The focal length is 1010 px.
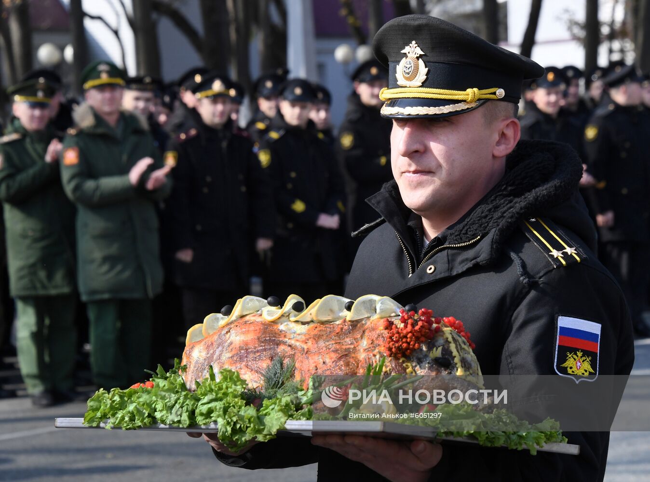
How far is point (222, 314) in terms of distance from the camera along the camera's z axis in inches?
96.7

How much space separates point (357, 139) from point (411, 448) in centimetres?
756

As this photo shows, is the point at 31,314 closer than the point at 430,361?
No

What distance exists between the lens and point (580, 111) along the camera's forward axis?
12.3 m

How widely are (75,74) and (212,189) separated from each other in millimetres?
9918

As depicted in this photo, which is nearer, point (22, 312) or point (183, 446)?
point (183, 446)

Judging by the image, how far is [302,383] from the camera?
2.12 m

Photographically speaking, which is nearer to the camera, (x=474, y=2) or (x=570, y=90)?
(x=570, y=90)

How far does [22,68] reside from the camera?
1909 centimetres

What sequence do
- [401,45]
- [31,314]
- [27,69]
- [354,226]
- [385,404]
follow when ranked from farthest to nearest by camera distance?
[27,69], [354,226], [31,314], [401,45], [385,404]

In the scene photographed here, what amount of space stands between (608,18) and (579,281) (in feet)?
128

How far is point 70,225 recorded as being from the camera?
7.86m

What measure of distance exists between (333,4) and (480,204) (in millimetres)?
42741

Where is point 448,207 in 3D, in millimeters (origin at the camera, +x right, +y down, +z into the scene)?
(300, -80, 2467)

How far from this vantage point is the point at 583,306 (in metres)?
2.27

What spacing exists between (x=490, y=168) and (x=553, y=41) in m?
45.3

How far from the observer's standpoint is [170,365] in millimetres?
9000

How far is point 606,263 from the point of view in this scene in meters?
10.9

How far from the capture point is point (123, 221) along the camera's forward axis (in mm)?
7523

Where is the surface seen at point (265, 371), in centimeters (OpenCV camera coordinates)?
(-13, 28, 218)

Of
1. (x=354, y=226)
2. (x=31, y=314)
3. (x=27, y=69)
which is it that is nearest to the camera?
(x=31, y=314)

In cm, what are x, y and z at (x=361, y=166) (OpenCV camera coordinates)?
(35, -70, 949)

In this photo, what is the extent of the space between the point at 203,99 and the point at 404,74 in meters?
5.97
